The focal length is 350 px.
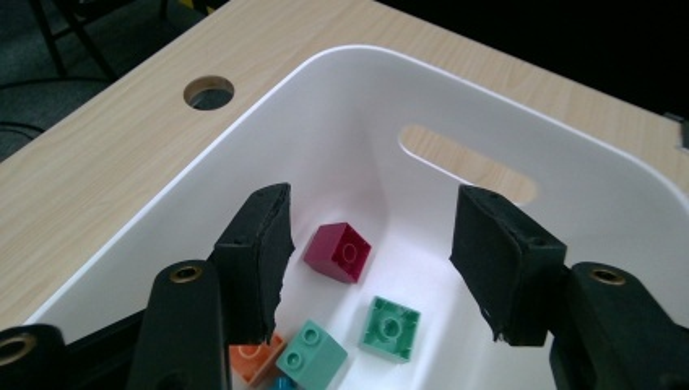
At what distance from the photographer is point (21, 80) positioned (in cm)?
117.8

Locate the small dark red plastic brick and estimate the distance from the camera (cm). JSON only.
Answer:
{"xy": [338, 252], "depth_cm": 24.2}

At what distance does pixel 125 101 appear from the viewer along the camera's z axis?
0.34 meters

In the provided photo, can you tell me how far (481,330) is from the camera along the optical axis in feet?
0.81

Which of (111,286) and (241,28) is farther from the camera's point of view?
(241,28)

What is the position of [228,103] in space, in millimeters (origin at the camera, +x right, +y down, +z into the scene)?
(-116, -92, 351)

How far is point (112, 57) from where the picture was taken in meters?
1.25

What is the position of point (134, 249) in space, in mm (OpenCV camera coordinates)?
(-73, 19, 121)

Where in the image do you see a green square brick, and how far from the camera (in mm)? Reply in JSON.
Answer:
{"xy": [392, 327], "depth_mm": 227}

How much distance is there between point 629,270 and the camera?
157mm

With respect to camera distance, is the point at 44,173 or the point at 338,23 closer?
the point at 44,173

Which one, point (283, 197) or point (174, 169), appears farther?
point (174, 169)

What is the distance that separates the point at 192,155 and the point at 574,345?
1.013 feet

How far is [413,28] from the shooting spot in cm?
43.2

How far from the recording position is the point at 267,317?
79mm

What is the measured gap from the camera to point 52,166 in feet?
0.96

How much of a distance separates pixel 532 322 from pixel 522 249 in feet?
0.06

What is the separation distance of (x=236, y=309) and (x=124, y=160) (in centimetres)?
28.4

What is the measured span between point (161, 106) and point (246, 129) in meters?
0.24
